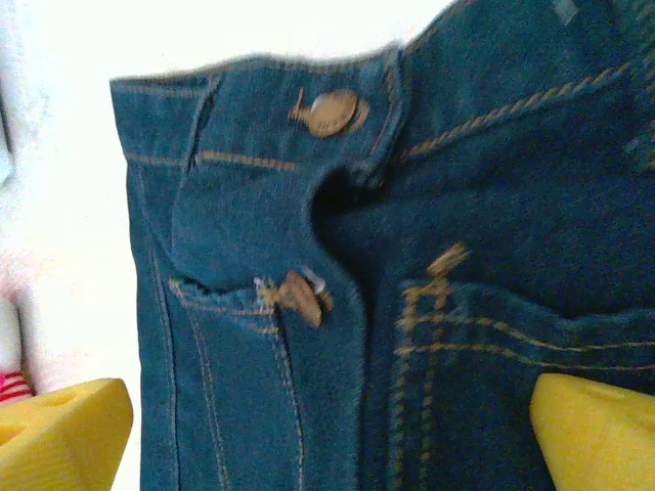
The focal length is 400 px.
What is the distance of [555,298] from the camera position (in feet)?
0.315

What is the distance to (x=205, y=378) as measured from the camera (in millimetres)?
230

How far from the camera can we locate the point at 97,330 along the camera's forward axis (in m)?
0.342

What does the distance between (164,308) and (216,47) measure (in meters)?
0.153

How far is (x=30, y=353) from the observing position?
18.68 inches

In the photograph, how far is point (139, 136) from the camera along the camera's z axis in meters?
0.218

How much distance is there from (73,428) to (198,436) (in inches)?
7.55

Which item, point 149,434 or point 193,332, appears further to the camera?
point 149,434

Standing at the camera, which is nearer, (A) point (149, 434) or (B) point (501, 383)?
(B) point (501, 383)

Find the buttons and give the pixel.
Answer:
(330, 112)

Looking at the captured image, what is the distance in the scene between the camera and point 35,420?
7.1 cm

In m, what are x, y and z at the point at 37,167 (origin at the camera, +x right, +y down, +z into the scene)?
(-0.284, -0.079, 0.396)

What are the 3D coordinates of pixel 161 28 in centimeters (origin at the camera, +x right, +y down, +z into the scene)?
(-9.7, -13.1, 23.9)

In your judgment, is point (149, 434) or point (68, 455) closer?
point (68, 455)

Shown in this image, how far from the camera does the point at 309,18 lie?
0.169 meters

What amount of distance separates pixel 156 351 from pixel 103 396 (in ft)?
0.634

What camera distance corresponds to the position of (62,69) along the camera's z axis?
334 millimetres

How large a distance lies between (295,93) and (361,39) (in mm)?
38
